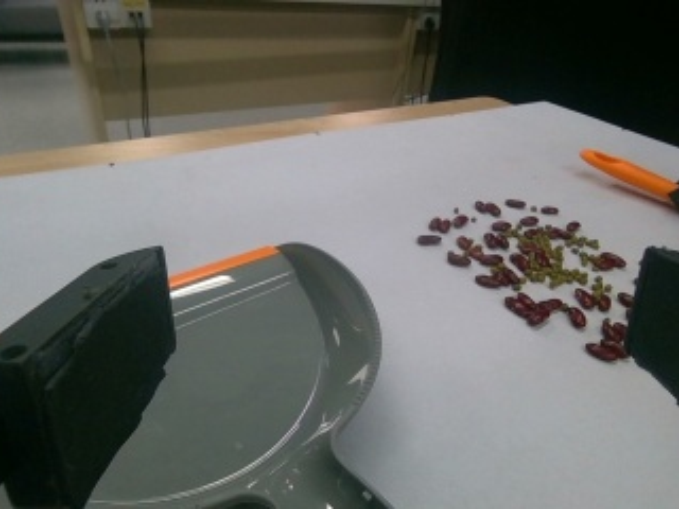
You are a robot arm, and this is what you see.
Report the depth value at the surface at (370, 467). No need to be exact. 18 cm.
Please tell me whether the surface at (641, 457) or the surface at (425, 100) is farther from the camera. The surface at (425, 100).
What's the depth to the surface at (132, 185)? No need to be exact. 35 cm.
